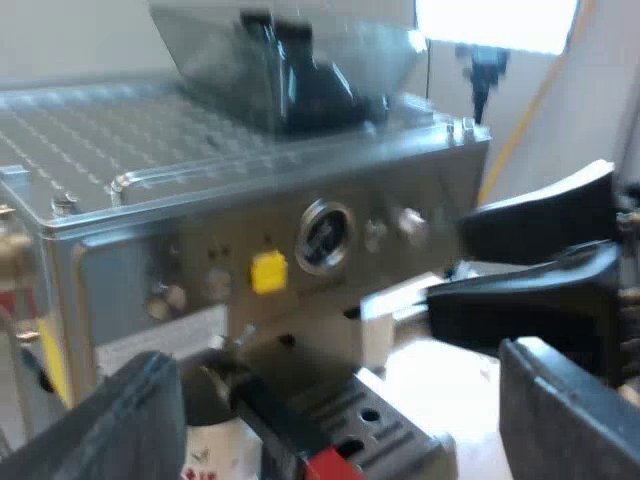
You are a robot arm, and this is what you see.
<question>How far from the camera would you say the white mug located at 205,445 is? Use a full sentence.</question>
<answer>The white mug located at 205,445 has a depth from the camera of 404 mm.</answer>
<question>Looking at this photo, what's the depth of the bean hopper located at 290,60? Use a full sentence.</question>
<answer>The bean hopper located at 290,60 sits 366 mm from the camera.</answer>
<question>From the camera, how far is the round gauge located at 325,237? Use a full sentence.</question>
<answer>The round gauge located at 325,237 appears at a camera distance of 358 mm.</answer>
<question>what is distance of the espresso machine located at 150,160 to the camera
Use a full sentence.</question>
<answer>From where the picture was taken, the espresso machine located at 150,160 is about 329 mm away.</answer>
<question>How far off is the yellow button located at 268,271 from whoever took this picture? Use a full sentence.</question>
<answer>As far as I can tell, the yellow button located at 268,271 is 331 mm from the camera.</answer>
